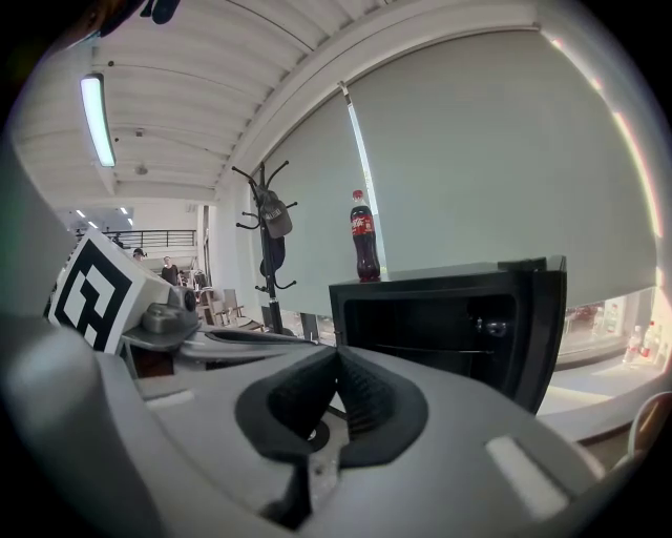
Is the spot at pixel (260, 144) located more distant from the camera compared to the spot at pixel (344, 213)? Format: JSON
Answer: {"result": true}
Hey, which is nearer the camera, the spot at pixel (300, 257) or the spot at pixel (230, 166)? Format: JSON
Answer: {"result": "spot at pixel (300, 257)"}
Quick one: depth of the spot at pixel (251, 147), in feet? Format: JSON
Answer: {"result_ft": 5.0}
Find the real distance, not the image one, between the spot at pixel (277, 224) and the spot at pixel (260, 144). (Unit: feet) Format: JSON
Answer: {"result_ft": 5.2}
